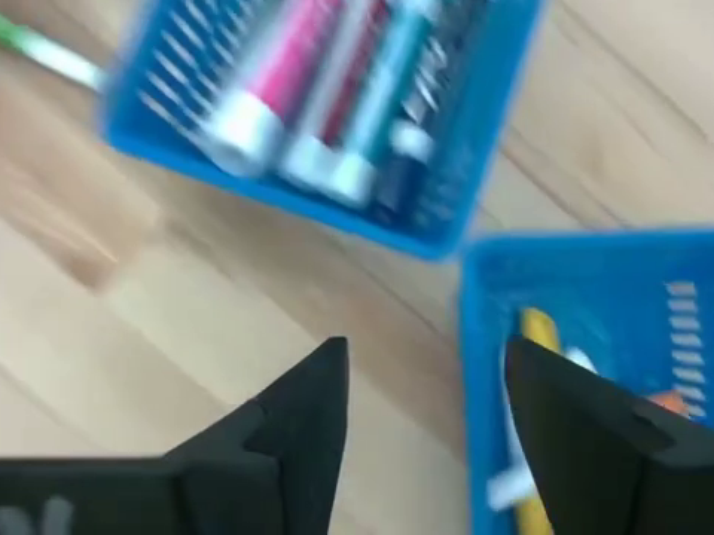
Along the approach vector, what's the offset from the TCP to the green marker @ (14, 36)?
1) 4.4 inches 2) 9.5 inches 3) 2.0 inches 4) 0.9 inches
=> 1
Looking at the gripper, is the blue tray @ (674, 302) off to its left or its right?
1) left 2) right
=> 2
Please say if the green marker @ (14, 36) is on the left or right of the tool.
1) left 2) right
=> 1
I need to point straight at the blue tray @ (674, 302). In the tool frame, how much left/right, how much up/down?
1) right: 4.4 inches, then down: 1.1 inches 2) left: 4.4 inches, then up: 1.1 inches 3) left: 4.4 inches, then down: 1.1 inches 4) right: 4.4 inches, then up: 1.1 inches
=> 1
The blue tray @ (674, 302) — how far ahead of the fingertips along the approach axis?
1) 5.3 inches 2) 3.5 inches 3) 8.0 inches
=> 2
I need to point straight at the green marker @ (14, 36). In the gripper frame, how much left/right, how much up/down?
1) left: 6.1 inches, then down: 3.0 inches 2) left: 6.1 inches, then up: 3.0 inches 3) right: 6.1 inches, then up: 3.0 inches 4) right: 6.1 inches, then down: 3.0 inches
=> 2
